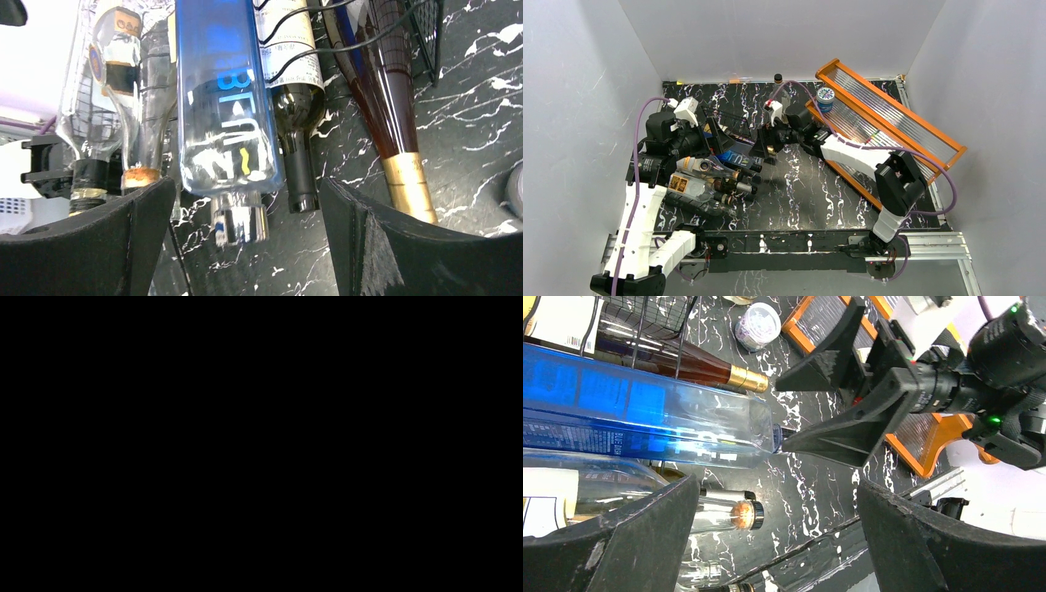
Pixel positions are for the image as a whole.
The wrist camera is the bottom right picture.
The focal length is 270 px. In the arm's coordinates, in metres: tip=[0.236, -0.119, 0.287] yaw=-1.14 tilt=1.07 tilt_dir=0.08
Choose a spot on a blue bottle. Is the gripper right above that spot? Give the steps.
Blue bottle: pixel (646, 419)
Spot straight below the gripper: (674, 473)
Gap right in the picture ≈ -0.057 m
Gap up in the picture ≈ 0.044 m
Picture right, in the arm's axes = (cos(yaw), sin(yaw)) = (cos(-1.14), sin(-1.14)) = (0.418, -0.909)
Picture up, in the arm's axes = (-sin(yaw), cos(yaw)) = (0.909, 0.418)
Move = gap right · picture right + gap up · picture up = -0.057 · (0.418, -0.909) + 0.044 · (0.909, 0.418) = (0.016, 0.070) m
Target = tip + move = (0.236, -0.119) + (0.016, 0.070) = (0.252, -0.049) m
Distance to move = √(0.016² + 0.070²) = 0.072 m
Lined up (within 0.02 m)? 0.072 ≥ 0.02, so no
